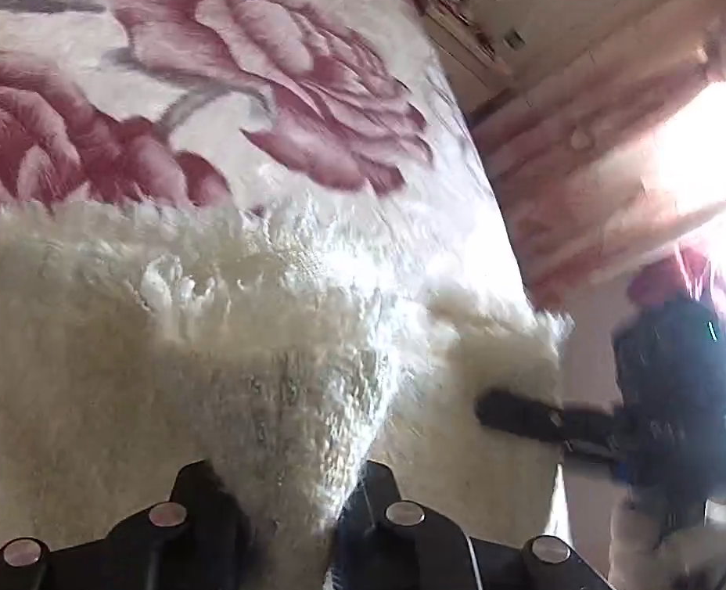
**Give me the range from the camera to the point at (207, 527).**
About 2.9 inches from the camera.

**Find how much deeper the point at (475, 169) is than the point at (44, 28) in this image.**
Just about 20.0 inches.

**Which one is less deep in the scene, the point at (586, 521) or the point at (521, 577)?**
Should be the point at (521, 577).

**For this image, determine the depth of the point at (554, 138).**
Its depth is about 53.5 inches.

**Could you estimate how far the point at (266, 494) is from the camera?**
About 3.3 inches from the camera.

